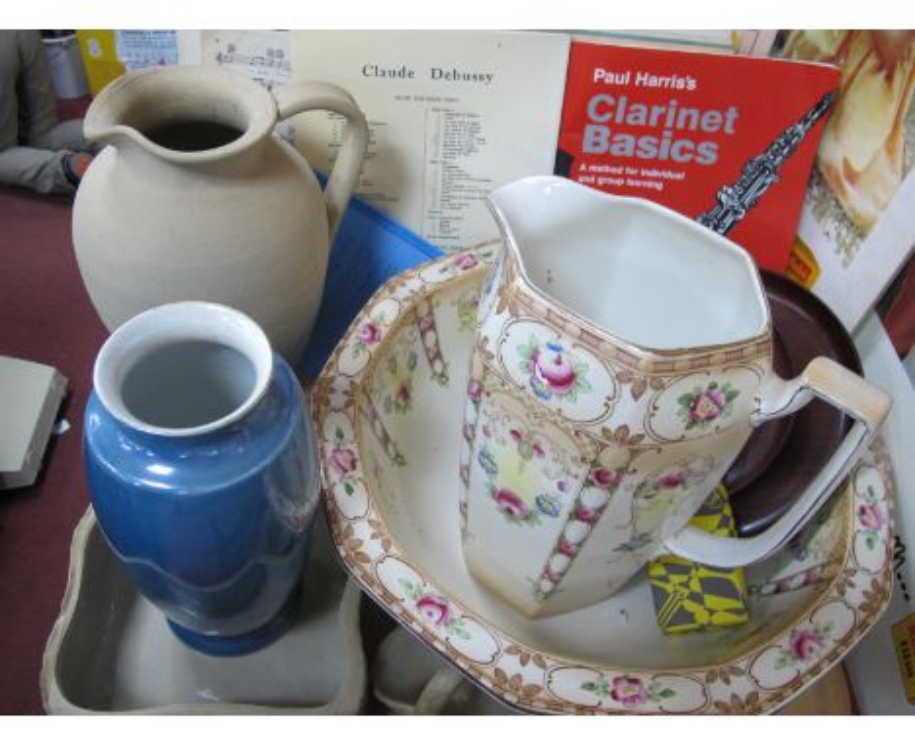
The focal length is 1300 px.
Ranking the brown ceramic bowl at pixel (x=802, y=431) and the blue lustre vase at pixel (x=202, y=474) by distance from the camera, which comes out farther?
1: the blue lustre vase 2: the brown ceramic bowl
2

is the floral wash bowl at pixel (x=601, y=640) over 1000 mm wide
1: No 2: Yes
1

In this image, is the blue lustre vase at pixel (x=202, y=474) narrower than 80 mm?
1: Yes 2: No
2

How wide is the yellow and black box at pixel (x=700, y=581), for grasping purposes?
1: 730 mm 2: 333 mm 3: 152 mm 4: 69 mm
4

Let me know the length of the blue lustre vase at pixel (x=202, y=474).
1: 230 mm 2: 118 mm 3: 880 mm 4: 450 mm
1

